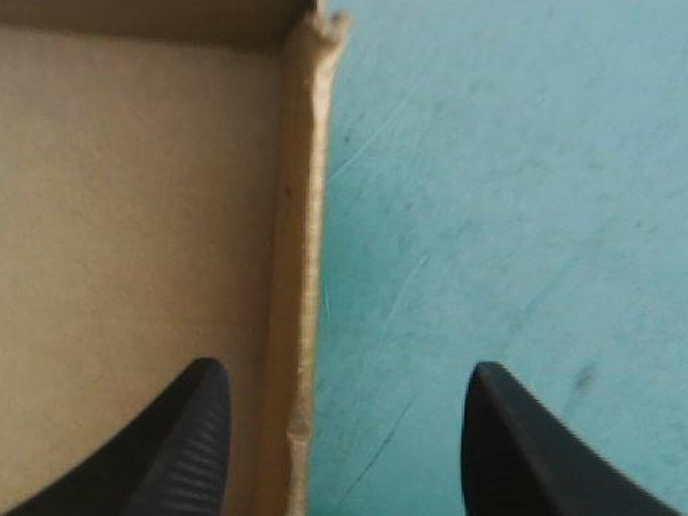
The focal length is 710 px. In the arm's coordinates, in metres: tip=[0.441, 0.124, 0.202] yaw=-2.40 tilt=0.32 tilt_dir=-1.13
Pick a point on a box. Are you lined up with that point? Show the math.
Box: pixel (106, 118)
Spot straight below the gripper: (309, 302)
Gap right in the image ≈ -0.064 m
Gap up in the image ≈ 0.057 m
Image right, in the arm's axes = (cos(yaw), sin(yaw)) = (cos(-2.40), sin(-2.40)) = (-0.737, -0.675)
Image up, in the arm's axes = (-sin(yaw), cos(yaw)) = (0.675, -0.737)
Move = gap right · image right + gap up · image up = -0.064 · (-0.737, -0.675) + 0.057 · (0.675, -0.737) = (0.086, 0.001) m
New position = tip + move = (0.441, 0.124) + (0.086, 0.001) = (0.527, 0.125) m
Length of the move = √(0.086² + 0.001²) = 0.086 m
Lined up (within 0.02 m)? 0.086 ≥ 0.02, so no
